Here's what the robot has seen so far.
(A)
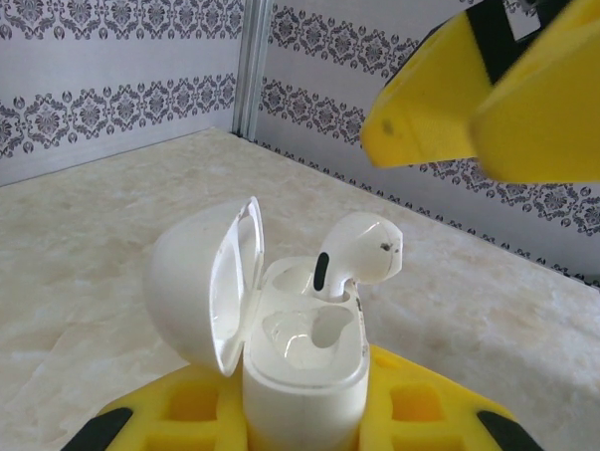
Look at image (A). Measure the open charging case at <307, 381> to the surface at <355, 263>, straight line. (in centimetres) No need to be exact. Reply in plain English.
Somewhere around 3 centimetres.
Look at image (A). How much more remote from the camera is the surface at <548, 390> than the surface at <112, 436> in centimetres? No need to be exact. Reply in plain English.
Something like 32 centimetres.
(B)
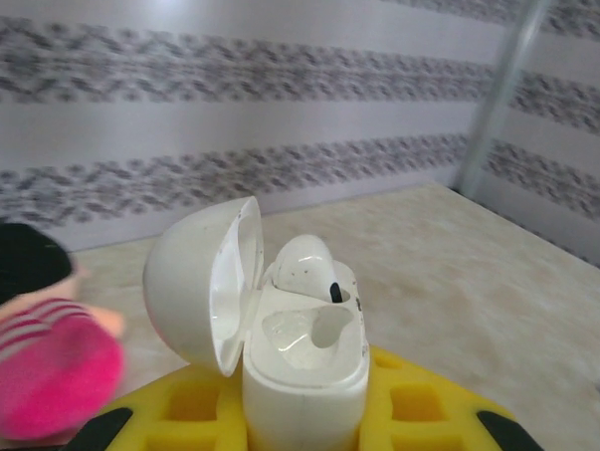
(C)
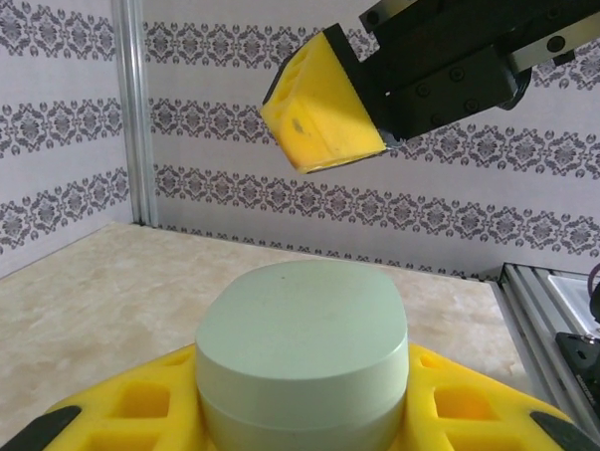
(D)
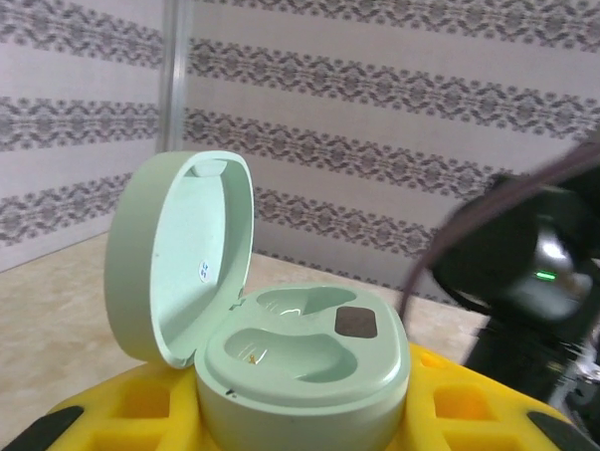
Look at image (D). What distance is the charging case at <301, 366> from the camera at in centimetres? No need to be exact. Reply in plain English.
The depth is 7 centimetres.
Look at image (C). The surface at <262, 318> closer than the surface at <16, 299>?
Yes.
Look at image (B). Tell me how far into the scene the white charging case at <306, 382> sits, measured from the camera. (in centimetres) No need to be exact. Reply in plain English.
It's roughly 6 centimetres from the lens.
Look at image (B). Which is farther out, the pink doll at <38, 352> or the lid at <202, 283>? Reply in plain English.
That would be the pink doll.
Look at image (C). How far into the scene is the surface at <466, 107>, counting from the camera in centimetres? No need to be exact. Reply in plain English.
Approximately 17 centimetres.
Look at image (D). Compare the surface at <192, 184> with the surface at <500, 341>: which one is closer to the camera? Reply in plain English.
The surface at <192, 184> is closest.
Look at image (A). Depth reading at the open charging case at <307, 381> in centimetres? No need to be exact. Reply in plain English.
Around 6 centimetres.
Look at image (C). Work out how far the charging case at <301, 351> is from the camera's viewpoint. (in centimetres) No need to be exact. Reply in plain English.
That's 7 centimetres.
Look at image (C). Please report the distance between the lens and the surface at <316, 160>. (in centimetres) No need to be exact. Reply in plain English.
About 14 centimetres.
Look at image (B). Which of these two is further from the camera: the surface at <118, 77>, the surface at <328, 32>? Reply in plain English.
I think the surface at <328, 32>.
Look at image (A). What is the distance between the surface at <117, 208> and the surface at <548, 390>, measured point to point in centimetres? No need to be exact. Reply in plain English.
About 51 centimetres, straight-line.
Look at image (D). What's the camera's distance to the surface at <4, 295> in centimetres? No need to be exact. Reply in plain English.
49 centimetres from the camera.
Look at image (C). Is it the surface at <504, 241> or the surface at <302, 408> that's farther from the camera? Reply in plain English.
Farther: the surface at <504, 241>
